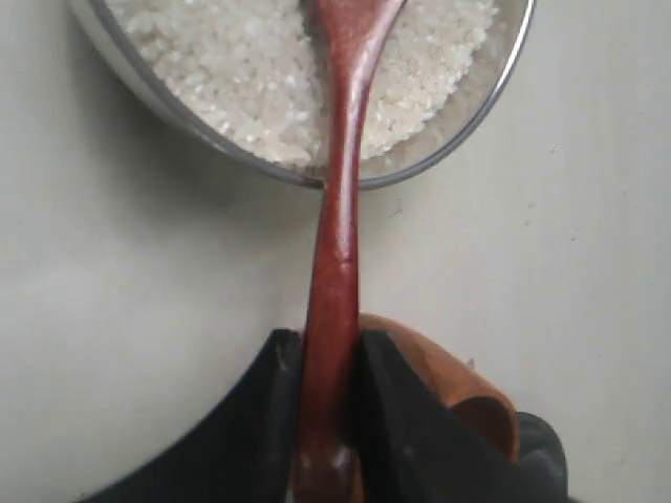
1. Estimate the camera's range to the surface at <559, 459>. Tell me briefly.
Somewhere near 34.2cm.
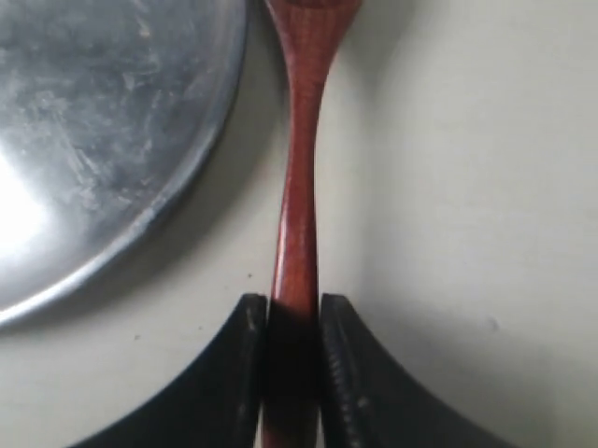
2. Estimate the camera's range to the surface at <306, 208>. Tell me briefly.
Somewhere near 10.7cm.
